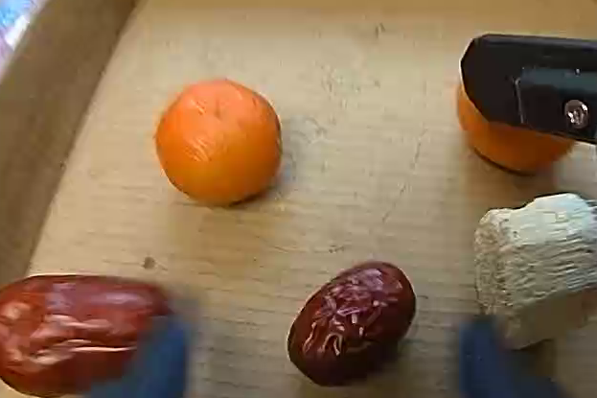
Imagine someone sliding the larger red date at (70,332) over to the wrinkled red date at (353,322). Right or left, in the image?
right

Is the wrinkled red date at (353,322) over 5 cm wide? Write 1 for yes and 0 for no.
0

